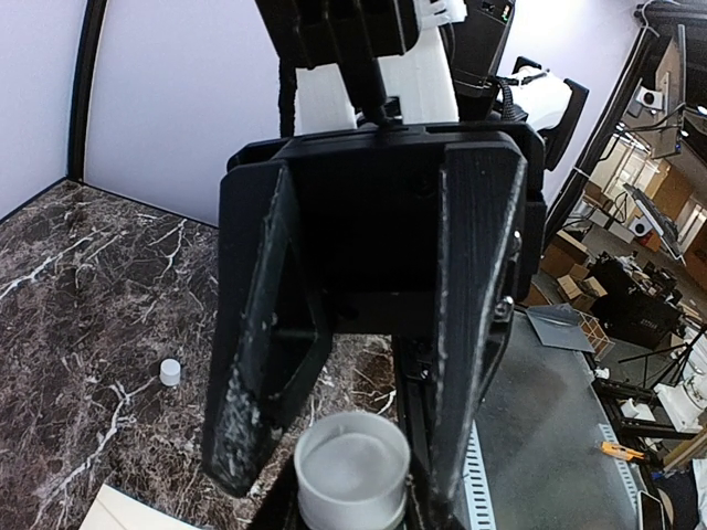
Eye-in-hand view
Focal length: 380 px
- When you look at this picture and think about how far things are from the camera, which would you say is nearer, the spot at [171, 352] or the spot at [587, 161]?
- the spot at [171, 352]
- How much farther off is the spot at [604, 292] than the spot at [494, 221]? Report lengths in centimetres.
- roughly 286.0 cm
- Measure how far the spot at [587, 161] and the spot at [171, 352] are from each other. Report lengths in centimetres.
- roughly 79.5 cm
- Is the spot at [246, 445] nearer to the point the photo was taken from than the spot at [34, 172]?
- yes
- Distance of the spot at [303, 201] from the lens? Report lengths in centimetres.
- roughly 10.6 cm
